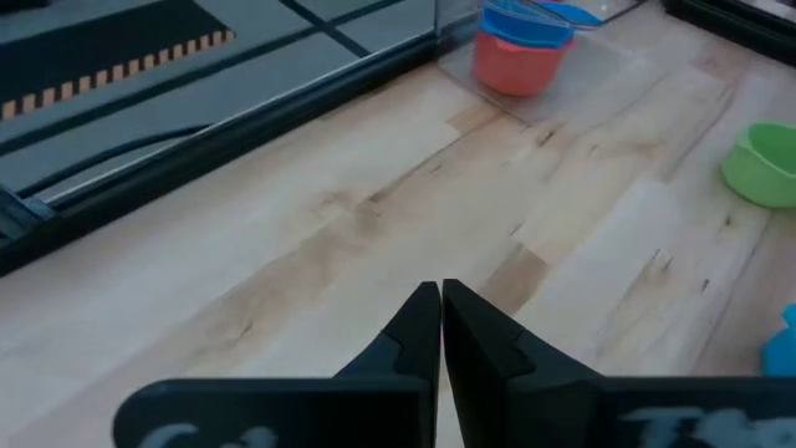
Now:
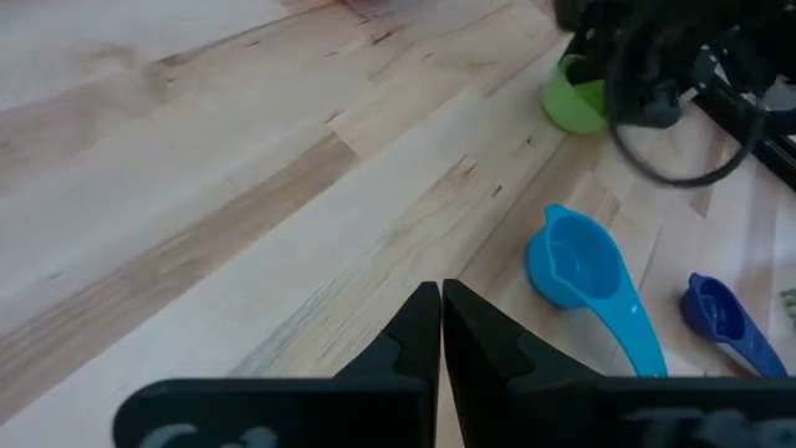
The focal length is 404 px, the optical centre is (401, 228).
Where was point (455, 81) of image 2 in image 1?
[628, 169]
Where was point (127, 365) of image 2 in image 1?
out of view
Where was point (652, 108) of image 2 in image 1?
out of view
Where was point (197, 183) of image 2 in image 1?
hidden
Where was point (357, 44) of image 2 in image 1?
[525, 150]
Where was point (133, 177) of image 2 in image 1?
[363, 309]
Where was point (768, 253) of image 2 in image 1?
out of view
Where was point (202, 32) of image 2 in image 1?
[395, 167]
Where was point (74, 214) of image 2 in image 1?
[325, 348]
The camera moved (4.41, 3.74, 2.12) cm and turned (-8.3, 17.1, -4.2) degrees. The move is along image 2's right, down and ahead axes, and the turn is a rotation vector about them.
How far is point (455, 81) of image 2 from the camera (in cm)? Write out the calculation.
Match in image 1: (628, 169)
Lens distortion: small
Corrected for the turn = (628, 169) rotated by (8.3, -17.1, 4.2) degrees = (498, 129)
Parallax in y = 129 − 81 = 48 px
Pixels from centre = 129 − 228 = -99 px
Depth = (focal length × move down − pixels from centre × move ahead) ÷ parallax = (404 × 3.74 − (-99) × 2.12) ÷ 48 = (1510.96 − (-209.88)) ÷ 48 = 1720.84 ÷ 48 = 35.9 cm
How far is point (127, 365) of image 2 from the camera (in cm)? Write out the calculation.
Match in image 1: out of view, so can't triangulate
Depth ≈ 17.4 cm
